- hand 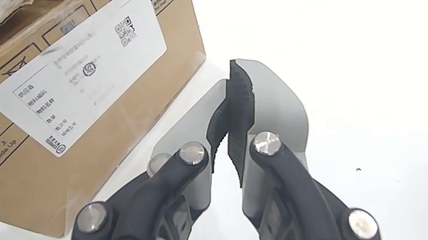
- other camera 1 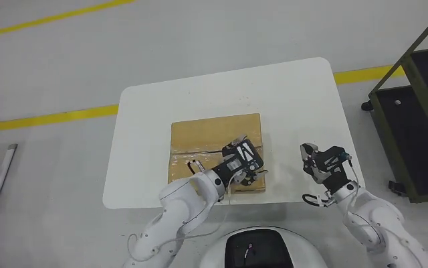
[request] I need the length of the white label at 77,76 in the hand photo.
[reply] 0.127 m
